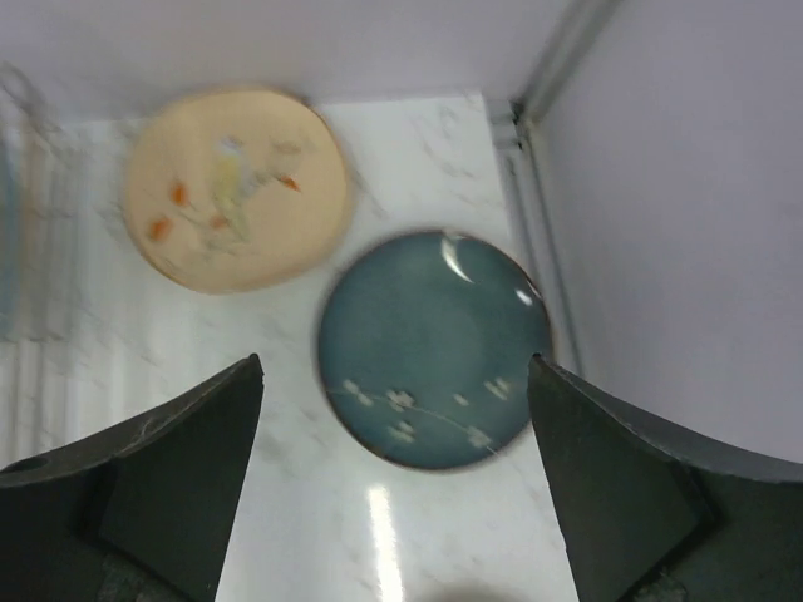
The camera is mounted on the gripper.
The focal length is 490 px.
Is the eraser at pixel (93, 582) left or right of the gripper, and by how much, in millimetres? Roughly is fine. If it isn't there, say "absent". absent
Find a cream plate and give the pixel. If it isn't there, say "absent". (232, 188)
